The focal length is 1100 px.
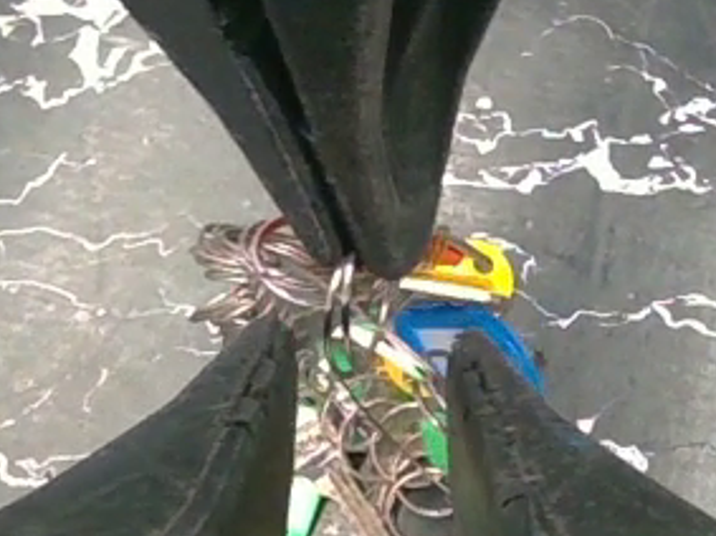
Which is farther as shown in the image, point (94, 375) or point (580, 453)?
point (94, 375)

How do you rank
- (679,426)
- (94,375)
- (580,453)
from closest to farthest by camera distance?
1. (580,453)
2. (679,426)
3. (94,375)

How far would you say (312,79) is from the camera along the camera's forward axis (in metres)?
0.110

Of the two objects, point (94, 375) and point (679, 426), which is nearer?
point (679, 426)

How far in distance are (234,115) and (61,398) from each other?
212 millimetres

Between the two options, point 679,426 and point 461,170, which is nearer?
point 679,426

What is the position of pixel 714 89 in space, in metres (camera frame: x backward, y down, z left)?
(-0.314, -0.052, -0.104)

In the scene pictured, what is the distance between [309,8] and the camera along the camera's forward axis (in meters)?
0.099

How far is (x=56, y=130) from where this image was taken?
0.338 metres

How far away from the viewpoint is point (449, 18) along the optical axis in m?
0.138

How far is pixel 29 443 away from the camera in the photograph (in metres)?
0.311

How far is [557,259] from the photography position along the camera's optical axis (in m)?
0.306

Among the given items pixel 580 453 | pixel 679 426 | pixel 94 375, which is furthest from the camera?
pixel 94 375

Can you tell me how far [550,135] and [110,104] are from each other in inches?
5.31

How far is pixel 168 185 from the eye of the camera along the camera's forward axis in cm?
32.8

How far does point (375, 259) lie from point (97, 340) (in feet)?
0.622

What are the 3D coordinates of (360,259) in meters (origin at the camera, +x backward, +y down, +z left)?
(-0.148, -0.001, 0.000)

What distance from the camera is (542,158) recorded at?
31.5cm

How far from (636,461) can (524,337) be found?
4.4 centimetres

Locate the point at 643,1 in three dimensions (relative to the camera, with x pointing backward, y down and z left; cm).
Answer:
(-32.4, -8.1, -8.6)

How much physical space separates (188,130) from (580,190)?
0.119 meters

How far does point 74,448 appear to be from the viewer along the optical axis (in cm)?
30.9
